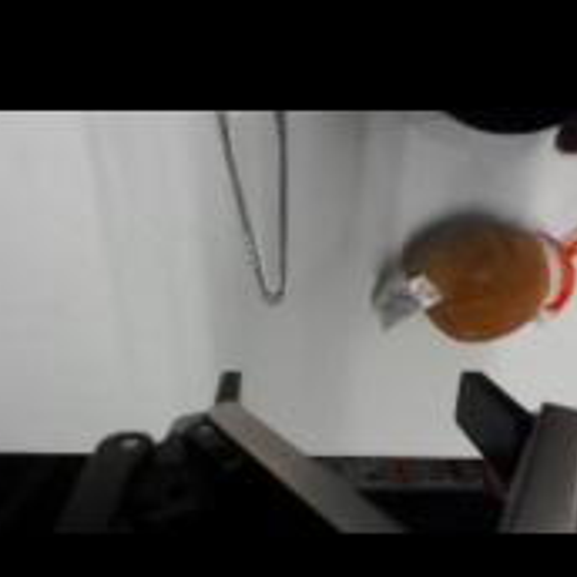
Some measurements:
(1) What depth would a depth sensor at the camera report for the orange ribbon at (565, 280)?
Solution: 14 inches
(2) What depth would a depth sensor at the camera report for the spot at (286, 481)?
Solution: 3 inches
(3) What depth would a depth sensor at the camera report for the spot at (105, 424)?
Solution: 18 inches
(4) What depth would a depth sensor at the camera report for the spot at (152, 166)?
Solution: 15 inches
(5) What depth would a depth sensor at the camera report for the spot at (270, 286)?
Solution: 16 inches
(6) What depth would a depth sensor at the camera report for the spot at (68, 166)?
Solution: 15 inches
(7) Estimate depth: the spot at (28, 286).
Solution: 16 inches
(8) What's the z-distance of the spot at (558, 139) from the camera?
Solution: 14 inches
